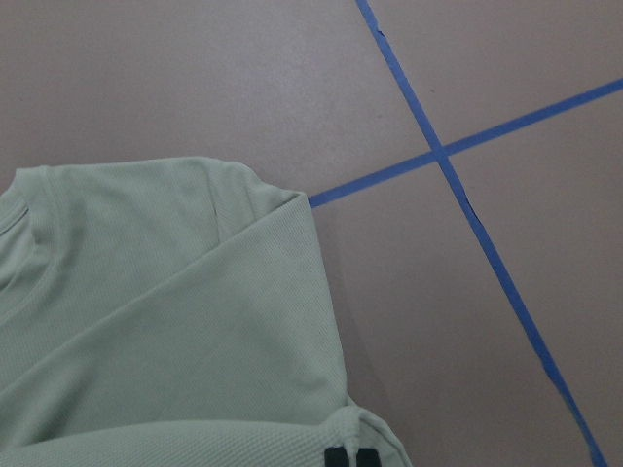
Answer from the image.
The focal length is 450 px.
Q1. Farther one, the spot at 205,20 or the spot at 419,418?
A1. spot at 205,20

Q2. How distant is the spot at 205,20 from the spot at 419,418? Use inches. Digits only.
A2. 15.5

Q3. Give me the range from the camera to the spot at 89,253. Use inches. Digits only.
A3. 14.1

Q4. Between the spot at 89,253 and the spot at 464,167, what's the distance? Use inches. Digits only.
A4. 12.5

